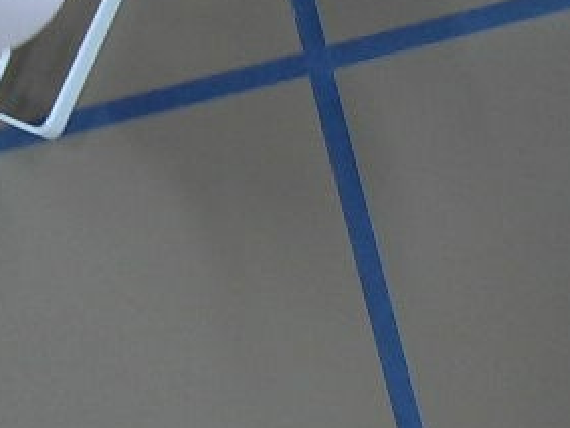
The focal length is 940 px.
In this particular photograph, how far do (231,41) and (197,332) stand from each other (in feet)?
0.391

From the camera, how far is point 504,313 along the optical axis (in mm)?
367

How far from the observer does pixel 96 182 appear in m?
0.390

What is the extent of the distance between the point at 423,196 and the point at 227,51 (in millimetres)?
100

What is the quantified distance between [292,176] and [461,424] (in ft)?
0.394

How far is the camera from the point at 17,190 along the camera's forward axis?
393mm

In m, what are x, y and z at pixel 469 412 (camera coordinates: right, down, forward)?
(0.073, 0.079, 0.364)

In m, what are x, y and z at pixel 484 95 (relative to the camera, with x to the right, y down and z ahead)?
(0.081, -0.048, 0.377)

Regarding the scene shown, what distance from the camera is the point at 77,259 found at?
388 millimetres

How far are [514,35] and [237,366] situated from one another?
17.4 centimetres

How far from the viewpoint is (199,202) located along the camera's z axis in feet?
1.262

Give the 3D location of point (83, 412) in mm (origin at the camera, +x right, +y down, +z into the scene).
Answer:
(-79, 79, 381)

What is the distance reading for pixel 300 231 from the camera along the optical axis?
1.244ft

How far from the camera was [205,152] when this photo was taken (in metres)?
0.387

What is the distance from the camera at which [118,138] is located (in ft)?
1.282

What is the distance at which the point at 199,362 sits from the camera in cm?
37.8

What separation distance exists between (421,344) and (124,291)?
0.121m
